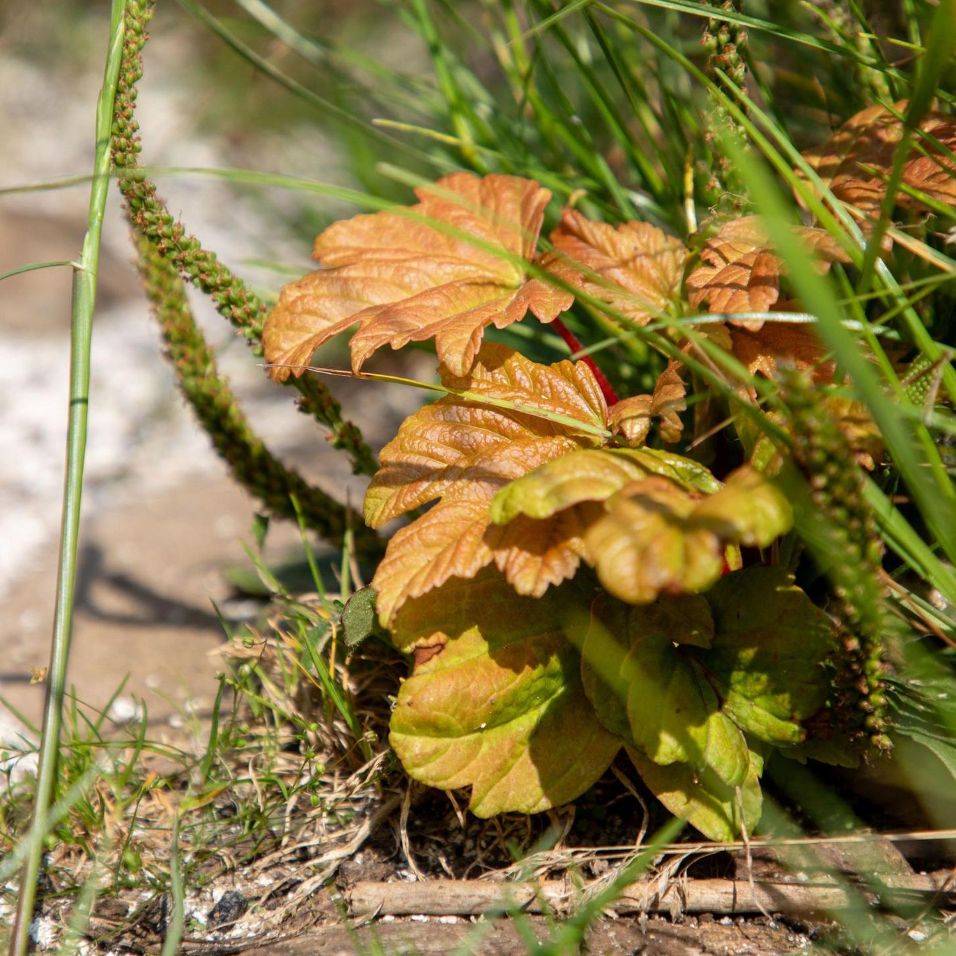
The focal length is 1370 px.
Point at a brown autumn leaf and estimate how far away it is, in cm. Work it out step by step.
Pixel: (419, 276)
Opposite edges: (262, 337), (538, 232)
Size in pixels = sqrt((538 - 262)^2 + (337 - 232)^2) = 295 px
Physical size: about 6.7 cm
Depth = focal length * physical size / size in pixels = 1370 * 6.7 / 295 = 31.1 cm
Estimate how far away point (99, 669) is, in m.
0.411
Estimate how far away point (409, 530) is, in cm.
28.3
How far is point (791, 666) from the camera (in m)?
0.278
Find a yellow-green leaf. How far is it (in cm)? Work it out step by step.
Pixel: (504, 708)
Opposite edges: (500, 812), (505, 585)
Size in pixels = sqrt((505 - 500)^2 + (812 - 585)^2) = 227 px
Physical size: about 4.7 cm
Depth = focal length * physical size / size in pixels = 1370 * 4.7 / 227 = 28.4 cm
